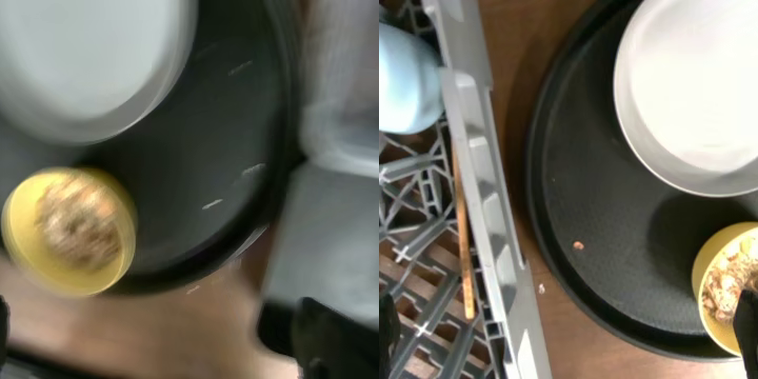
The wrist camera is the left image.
- the yellow bowl at 68,232 distance from viewpoint: 331 mm
- sideways offset of the yellow bowl at 68,232 from fingertips: left: 80 mm
